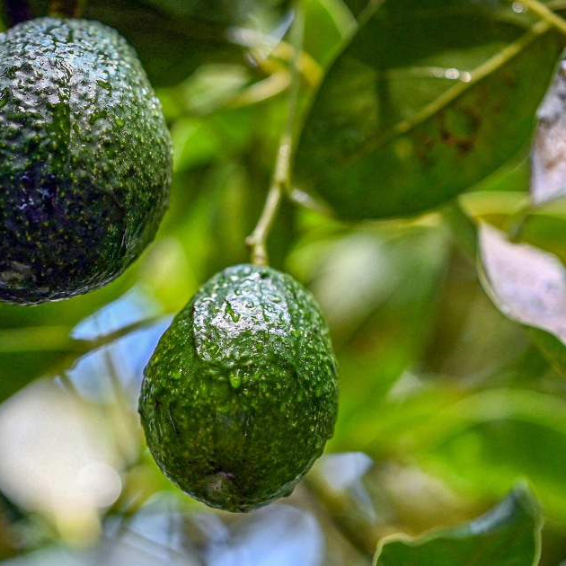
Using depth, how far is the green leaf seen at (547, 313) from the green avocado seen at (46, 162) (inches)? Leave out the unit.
8

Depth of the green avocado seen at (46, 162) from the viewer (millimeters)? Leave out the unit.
454

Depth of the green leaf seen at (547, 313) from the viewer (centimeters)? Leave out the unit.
56

